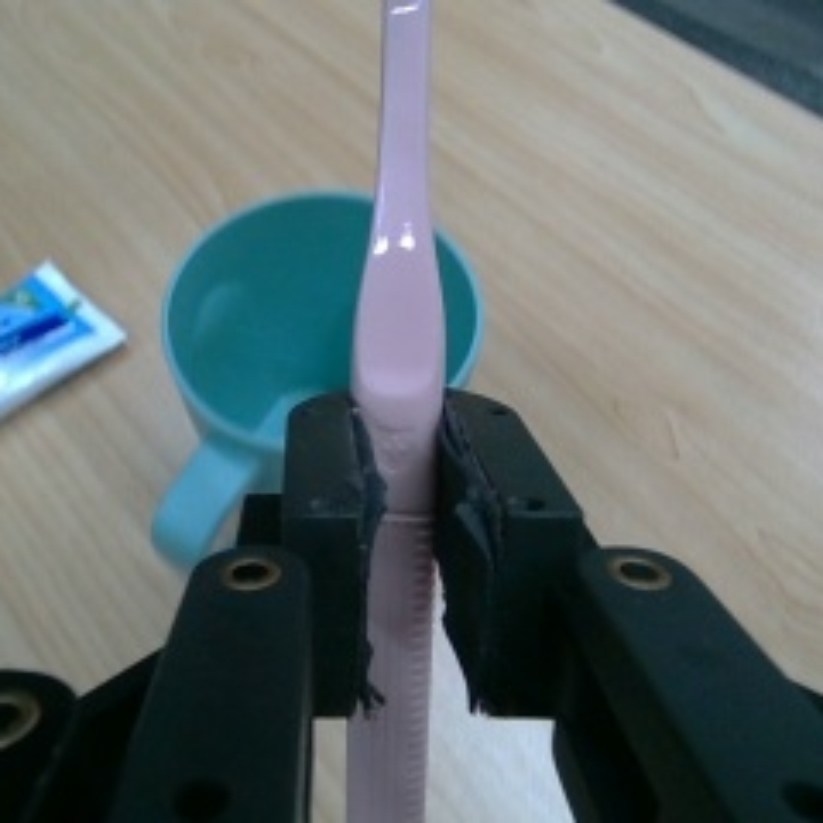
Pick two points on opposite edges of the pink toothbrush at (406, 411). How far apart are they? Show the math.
Physical size ≈ 1.0 cm
Endpoints: (354, 411), (440, 411)
Size in pixels = 440 − 354 = 86 px
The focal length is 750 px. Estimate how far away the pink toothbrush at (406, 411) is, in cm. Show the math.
Depth = focal length × physical size / size in pixels = 750 × 1.0 / 86 = 8.7 cm
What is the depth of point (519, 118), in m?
0.386
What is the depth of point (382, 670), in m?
0.096
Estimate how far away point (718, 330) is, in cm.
31.5
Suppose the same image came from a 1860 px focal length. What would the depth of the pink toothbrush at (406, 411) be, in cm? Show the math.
Depth = focal length × physical size / size in pixels = 1860 × 1.0 / 86 = 21.6 cm
